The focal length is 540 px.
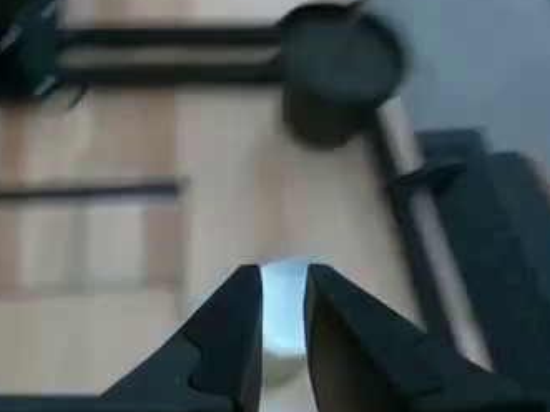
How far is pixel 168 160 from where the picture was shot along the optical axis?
50.1 cm

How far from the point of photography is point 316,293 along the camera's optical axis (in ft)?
0.299

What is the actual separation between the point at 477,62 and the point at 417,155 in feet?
5.587

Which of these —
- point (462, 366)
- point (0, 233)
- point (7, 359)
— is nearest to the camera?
point (462, 366)

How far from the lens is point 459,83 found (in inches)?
77.19

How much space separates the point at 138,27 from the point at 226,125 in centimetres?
14.7

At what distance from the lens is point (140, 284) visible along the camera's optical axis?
0.434 metres

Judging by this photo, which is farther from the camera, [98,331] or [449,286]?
[449,286]

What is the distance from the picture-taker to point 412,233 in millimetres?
486

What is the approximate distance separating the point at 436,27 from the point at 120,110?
1.875m

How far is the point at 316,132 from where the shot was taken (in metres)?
0.506

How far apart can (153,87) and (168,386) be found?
0.518 m

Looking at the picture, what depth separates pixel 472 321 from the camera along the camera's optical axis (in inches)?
18.55

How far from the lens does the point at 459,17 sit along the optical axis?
7.116 feet

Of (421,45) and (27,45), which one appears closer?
(27,45)

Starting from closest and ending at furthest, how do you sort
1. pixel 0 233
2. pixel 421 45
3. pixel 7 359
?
pixel 7 359, pixel 0 233, pixel 421 45

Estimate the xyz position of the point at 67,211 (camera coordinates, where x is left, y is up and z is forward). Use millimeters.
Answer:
(184, -5, 456)

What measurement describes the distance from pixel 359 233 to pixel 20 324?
0.971ft

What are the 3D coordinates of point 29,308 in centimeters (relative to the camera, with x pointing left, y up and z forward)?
(17.5, -7.3, 36.6)

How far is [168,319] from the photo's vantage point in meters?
0.380

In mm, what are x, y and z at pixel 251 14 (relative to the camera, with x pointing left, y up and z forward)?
(28, 228, 622)

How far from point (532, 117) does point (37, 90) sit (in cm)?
185.0
